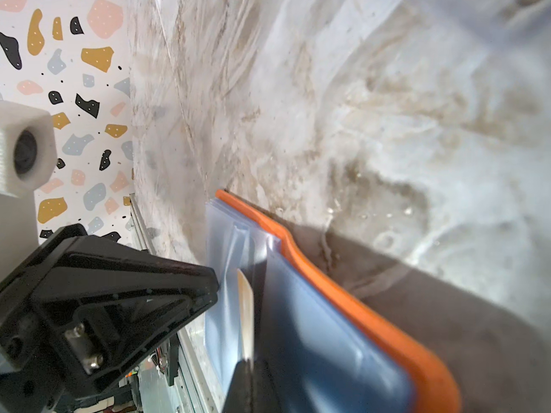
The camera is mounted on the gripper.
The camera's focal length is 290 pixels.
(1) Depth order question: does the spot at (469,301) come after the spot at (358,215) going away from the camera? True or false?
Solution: false
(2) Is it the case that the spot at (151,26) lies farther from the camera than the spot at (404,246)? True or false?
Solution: true
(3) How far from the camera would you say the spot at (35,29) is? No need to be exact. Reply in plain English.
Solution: Maybe 0.45 m.
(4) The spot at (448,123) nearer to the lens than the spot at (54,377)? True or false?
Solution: true
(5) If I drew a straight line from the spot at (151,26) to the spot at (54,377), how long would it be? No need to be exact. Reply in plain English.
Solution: About 0.31 m apart.
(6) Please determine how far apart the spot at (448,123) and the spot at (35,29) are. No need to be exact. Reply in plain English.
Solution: Just about 0.64 m.
